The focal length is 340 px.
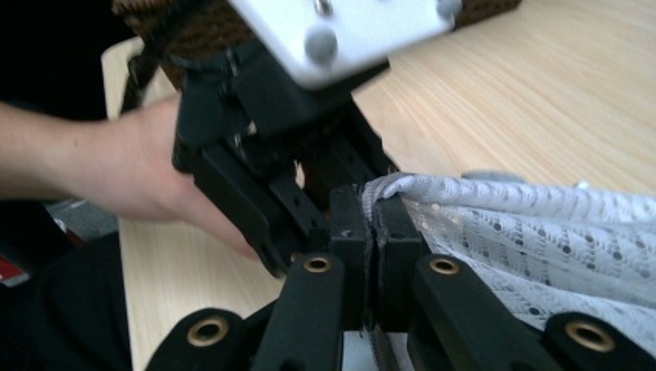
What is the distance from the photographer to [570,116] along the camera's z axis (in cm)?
27.0

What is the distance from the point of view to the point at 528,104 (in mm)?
284

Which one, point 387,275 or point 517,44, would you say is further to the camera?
point 517,44

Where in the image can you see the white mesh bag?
(542, 232)

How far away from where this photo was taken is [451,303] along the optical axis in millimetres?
57

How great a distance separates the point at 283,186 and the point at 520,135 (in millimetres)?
225

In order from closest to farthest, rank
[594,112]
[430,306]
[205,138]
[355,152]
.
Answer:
[430,306] → [205,138] → [355,152] → [594,112]

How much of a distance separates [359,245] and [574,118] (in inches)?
11.04

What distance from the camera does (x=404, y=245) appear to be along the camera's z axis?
0.241 feet

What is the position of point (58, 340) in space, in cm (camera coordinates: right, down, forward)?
(-23.2, 13.4, 28.8)

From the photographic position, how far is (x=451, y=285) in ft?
0.20

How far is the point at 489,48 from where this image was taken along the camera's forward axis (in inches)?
13.12

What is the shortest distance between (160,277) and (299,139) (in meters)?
0.18

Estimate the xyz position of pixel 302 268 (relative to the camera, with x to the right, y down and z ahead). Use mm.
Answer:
(-5, 17, 69)

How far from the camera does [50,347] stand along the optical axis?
28.5cm

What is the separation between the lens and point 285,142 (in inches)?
4.79

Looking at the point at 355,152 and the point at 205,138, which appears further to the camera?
the point at 355,152

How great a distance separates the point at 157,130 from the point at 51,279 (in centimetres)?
28.3
